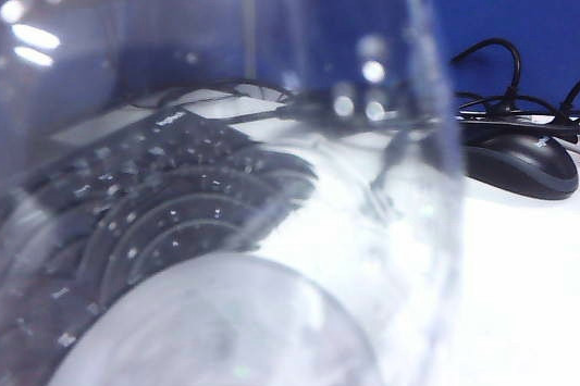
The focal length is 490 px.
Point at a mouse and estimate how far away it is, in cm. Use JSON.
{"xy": [527, 164], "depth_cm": 34.2}
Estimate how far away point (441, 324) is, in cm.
24.7
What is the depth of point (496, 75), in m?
0.555
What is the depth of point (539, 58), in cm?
53.0
